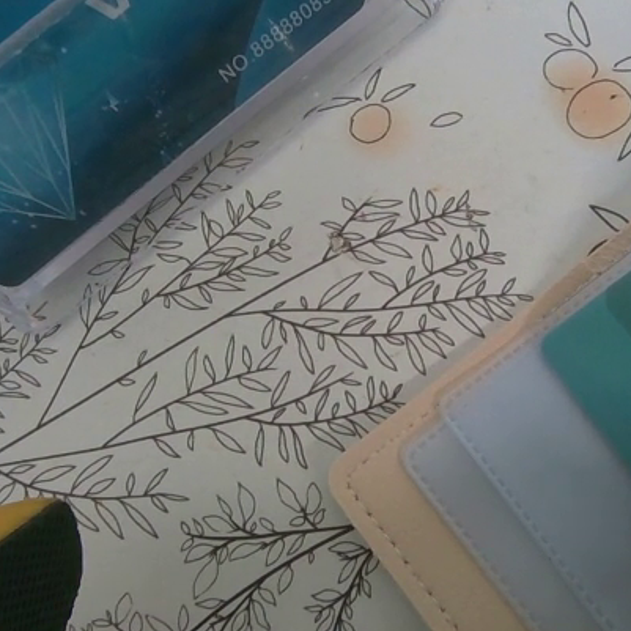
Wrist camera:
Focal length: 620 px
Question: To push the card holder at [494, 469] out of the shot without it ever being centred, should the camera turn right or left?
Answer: Left.

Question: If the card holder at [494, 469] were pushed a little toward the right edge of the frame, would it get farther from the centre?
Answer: Yes.

